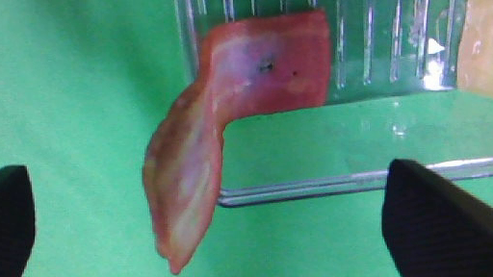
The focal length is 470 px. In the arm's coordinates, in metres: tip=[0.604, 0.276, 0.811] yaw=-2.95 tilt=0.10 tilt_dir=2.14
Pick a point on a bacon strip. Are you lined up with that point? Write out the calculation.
Bacon strip: pixel (235, 113)
Spot straight below the gripper: (205, 163)
Offset right in the picture ≈ 0.015 m
Offset up in the picture ≈ -0.018 m, ignoring height (the point only appears above the landing spot because of the viewpoint)
Picture right, in the arm's axes = (cos(yaw), sin(yaw)) = (cos(-2.95), sin(-2.95)) = (-0.982, -0.190)
Picture up, in the arm's axes = (-sin(yaw), cos(yaw)) = (0.190, -0.982)
Move = offset right * picture right + offset up * picture up = 0.015 * (-0.982, -0.190) + (-0.018) * (0.190, -0.982) = (-0.018, 0.015) m
Target = tip + move = (0.604, 0.276) + (-0.018, 0.015) = (0.586, 0.291) m
Distance to move = sqrt((-0.018)^2 + 0.015^2) = 0.023 m
Lined up (within 0.02 m)? 0.023 >= 0.02, so no
